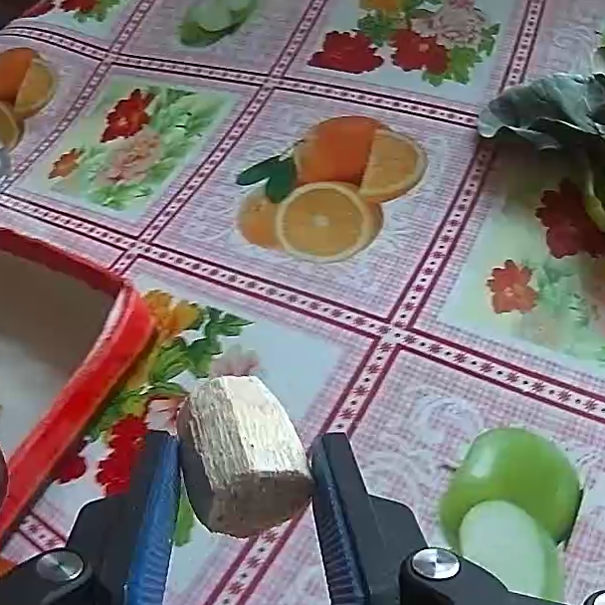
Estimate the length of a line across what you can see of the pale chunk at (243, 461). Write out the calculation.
Physical size: about 3.3 cm
Edges: (226, 375), (258, 535)
Apparent size = sqrt((258 - 226)^2 + (535 - 375)^2) = 163 px
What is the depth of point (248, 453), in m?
0.111
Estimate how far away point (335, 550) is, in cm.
9.0
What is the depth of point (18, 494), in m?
0.178
